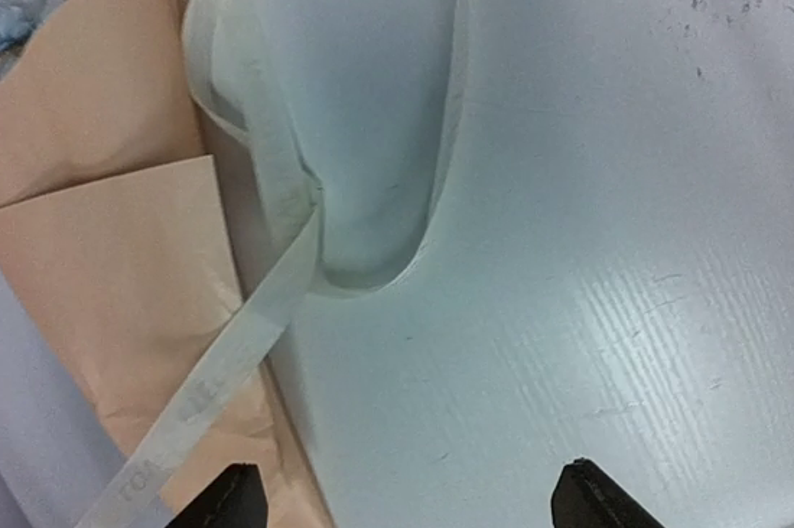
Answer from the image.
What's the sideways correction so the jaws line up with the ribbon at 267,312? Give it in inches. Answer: 2.8 inches to the left.
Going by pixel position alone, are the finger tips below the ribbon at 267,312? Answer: Yes.
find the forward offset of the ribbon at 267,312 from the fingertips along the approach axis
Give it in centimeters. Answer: 13.4 centimeters.
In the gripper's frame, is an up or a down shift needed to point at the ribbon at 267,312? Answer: Down.
